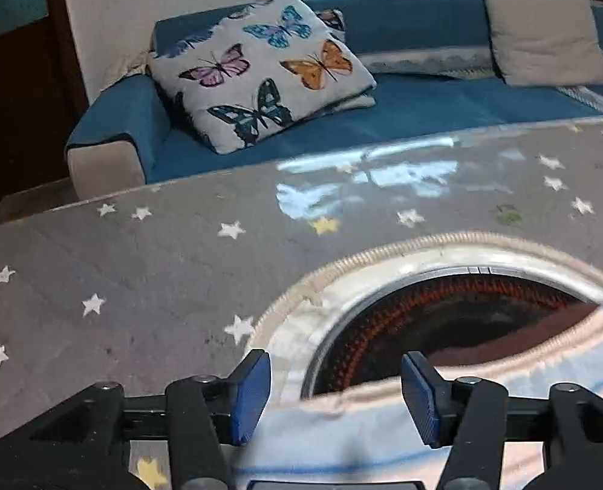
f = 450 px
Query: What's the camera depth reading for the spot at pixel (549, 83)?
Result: Somewhere near 1.62 m.
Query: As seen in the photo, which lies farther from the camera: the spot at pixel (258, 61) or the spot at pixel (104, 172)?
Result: The spot at pixel (258, 61) is deeper.
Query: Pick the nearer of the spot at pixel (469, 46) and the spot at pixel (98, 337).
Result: The spot at pixel (98, 337) is the nearer one.
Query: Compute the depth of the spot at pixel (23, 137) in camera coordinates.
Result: That's 1.85 m.
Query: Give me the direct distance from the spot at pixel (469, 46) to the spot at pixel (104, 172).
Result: The distance is about 1.52 m.
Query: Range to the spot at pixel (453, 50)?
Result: Depth: 1.69 m.
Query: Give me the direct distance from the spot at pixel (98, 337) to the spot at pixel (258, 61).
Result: It's about 1.21 m.
